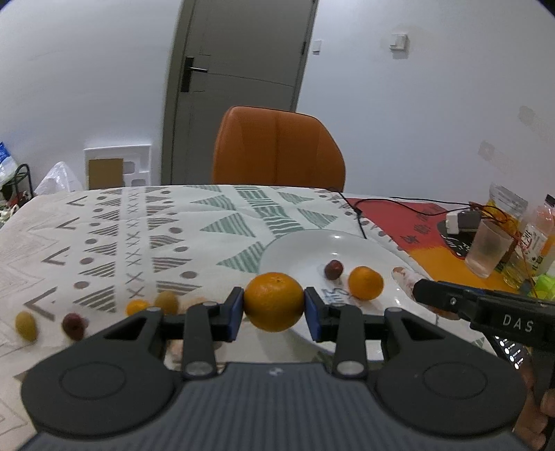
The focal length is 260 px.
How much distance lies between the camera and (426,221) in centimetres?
60.1

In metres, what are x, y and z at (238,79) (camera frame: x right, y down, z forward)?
(-0.235, -0.975, 1.435)

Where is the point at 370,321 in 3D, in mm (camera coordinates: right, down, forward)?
(38, 36, 94)

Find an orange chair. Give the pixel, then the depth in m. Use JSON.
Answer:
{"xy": [278, 149], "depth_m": 0.821}

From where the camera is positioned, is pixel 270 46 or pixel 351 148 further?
pixel 270 46

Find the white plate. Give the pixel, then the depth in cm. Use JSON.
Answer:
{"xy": [298, 249], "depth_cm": 32.0}

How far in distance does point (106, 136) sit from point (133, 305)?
1.563 meters

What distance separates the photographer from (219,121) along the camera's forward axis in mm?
1538

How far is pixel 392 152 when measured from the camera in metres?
1.006

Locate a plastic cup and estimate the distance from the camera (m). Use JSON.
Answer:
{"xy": [487, 247], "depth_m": 0.380}

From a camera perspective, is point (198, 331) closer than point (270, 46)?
Yes

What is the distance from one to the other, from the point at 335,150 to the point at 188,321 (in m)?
0.863

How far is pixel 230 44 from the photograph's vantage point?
1.286 meters

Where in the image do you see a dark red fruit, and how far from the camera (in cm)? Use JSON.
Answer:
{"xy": [334, 269], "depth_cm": 30.1}

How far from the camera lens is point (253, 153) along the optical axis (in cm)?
74.9

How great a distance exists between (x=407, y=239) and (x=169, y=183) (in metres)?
1.527

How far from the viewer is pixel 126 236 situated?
0.309 metres

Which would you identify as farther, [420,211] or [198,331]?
[420,211]

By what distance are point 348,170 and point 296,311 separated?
1262mm

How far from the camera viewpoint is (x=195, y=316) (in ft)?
0.289

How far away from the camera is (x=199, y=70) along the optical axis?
1.310 meters
